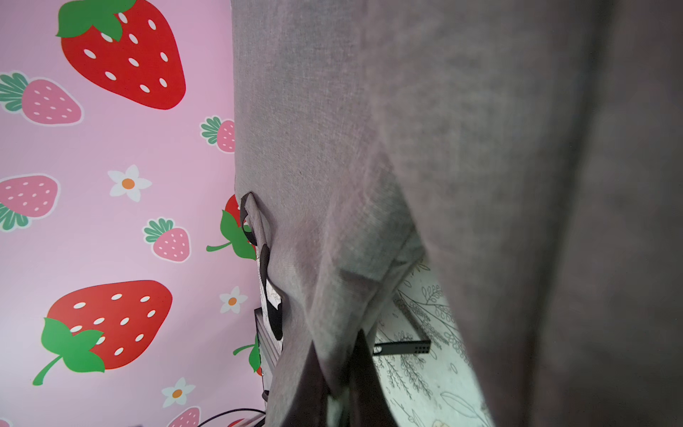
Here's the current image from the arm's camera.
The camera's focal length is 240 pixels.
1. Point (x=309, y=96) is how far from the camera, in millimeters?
140 mm
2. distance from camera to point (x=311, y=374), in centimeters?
7.3 cm
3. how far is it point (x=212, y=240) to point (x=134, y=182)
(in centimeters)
17.7 cm
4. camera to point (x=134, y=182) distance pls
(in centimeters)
45.8 cm
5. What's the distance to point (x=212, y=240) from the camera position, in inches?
21.3 in
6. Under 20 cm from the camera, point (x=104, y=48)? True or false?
False
